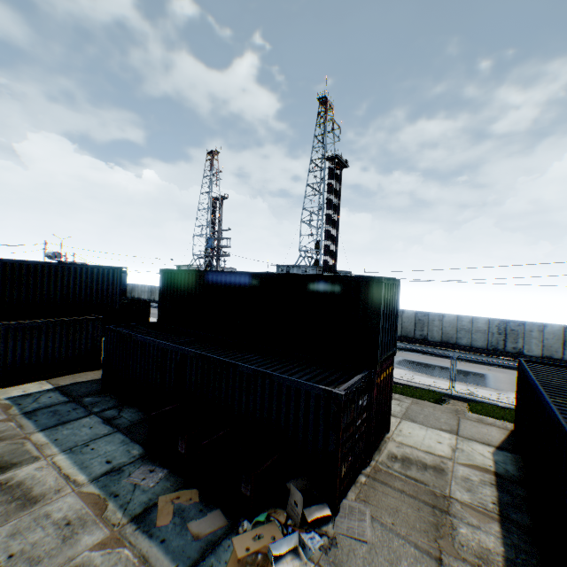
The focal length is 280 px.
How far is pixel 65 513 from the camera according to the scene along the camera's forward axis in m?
6.59

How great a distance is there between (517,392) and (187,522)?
13004mm

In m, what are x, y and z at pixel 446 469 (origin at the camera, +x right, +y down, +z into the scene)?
(5.20, 5.90, 9.02)

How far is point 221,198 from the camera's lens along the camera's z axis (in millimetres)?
68562

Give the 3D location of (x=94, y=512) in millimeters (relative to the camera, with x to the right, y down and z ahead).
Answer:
(-4441, 5377, 6656)

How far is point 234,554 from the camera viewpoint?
584 centimetres

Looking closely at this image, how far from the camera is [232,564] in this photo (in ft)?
18.4

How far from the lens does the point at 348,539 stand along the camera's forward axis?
20.8 ft

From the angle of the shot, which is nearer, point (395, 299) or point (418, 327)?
point (395, 299)

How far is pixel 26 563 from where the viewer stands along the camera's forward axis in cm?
543

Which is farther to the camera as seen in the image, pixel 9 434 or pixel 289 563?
pixel 9 434

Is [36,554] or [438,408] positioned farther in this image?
[438,408]

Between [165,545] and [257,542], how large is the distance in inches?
75.9

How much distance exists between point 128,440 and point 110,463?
121 cm

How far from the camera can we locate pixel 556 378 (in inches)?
380

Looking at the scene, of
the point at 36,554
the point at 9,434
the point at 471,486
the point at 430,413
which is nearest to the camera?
the point at 36,554

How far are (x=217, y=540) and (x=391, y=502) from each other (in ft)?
14.7

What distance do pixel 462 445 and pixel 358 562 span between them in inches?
272

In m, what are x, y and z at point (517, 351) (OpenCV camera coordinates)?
(20.21, 5.85, 24.45)

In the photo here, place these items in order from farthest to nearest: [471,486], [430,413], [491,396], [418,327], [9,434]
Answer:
[418,327], [491,396], [430,413], [9,434], [471,486]

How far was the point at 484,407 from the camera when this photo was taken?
1402 centimetres

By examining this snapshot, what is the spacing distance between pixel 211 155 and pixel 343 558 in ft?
244

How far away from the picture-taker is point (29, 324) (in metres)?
13.7
